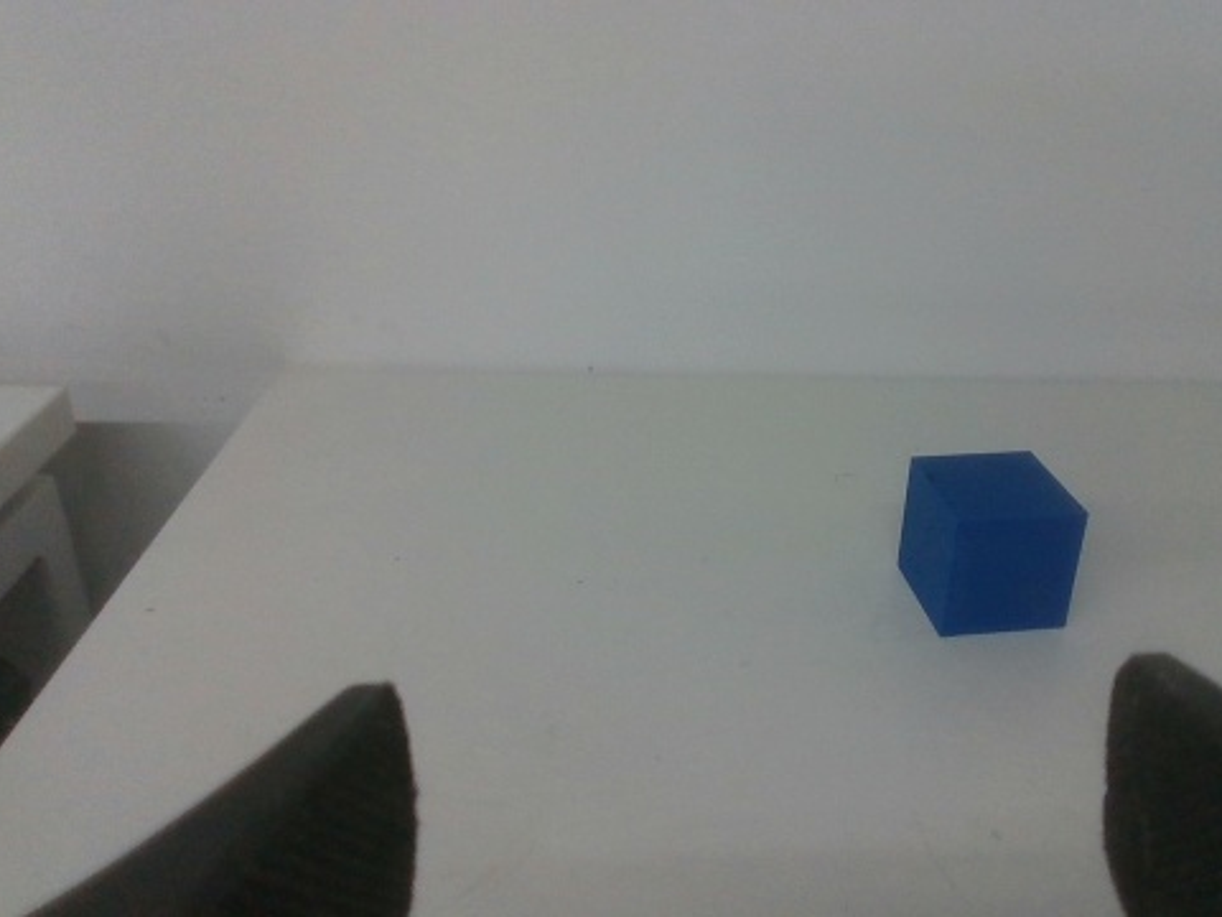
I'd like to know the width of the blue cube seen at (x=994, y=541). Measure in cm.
7.4 centimeters
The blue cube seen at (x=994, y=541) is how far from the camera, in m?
0.422 meters
